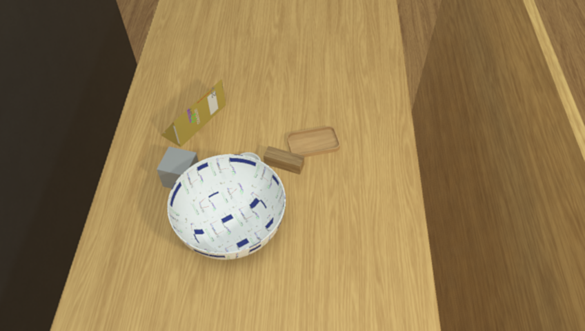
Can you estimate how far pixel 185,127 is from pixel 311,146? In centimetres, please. 25
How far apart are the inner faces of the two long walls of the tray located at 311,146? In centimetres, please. 5
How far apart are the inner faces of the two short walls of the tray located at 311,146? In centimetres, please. 9
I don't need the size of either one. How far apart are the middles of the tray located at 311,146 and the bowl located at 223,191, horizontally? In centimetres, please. 24
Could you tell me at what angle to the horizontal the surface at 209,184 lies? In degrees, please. 56
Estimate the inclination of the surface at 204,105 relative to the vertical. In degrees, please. 0
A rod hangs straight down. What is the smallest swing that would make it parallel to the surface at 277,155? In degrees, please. 89
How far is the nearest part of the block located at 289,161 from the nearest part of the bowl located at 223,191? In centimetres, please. 6
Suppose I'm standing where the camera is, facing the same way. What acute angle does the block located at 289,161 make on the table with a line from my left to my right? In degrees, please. 20
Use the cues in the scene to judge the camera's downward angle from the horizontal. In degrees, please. 53
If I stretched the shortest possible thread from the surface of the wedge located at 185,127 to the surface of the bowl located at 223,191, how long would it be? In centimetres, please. 12
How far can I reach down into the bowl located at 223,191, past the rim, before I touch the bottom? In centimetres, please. 8
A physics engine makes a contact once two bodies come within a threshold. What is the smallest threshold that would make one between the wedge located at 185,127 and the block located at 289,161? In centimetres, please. 15
